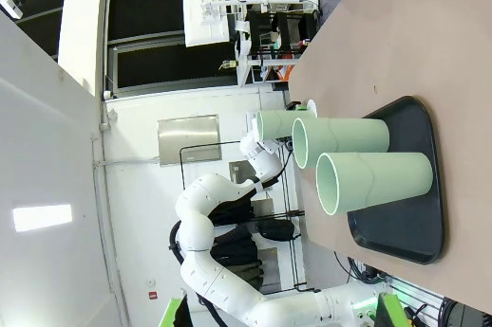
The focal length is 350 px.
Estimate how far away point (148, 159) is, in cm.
401.2
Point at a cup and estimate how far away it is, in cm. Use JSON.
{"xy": [355, 181], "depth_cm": 43.5}
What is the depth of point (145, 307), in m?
4.08
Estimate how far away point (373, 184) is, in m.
0.44
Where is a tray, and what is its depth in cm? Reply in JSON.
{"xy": [404, 228], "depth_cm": 57.5}
